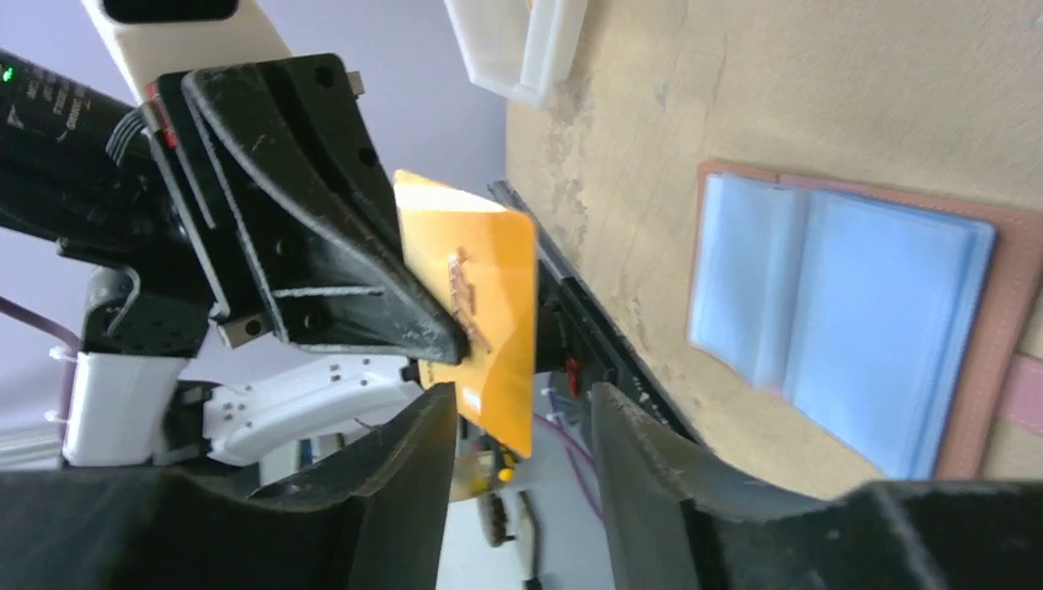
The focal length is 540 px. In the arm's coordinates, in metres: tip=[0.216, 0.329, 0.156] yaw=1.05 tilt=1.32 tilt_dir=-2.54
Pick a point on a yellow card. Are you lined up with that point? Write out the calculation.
Yellow card: at (469, 239)
Where the gripper would land if it went straight down: (899, 337)
Gap right in the image: about -0.020 m
Gap up in the image: about 0.041 m
Image right, in the arm's axes = (cos(yaw), sin(yaw)) = (cos(1.05), sin(1.05)) = (0.498, 0.867)
Image up, in the arm's axes = (-sin(yaw), cos(yaw)) = (-0.867, 0.498)
Move = gap right * image right + gap up * image up = -0.020 * (0.498, 0.867) + 0.041 * (-0.867, 0.498) = (-0.046, 0.003) m
Goal = tip + move = (0.216, 0.329) + (-0.046, 0.003) = (0.170, 0.332) m
Distance to move = sqrt((-0.046)^2 + 0.003^2) = 0.046 m
Lined up (within 0.02 m)? 0.046 >= 0.02, so no
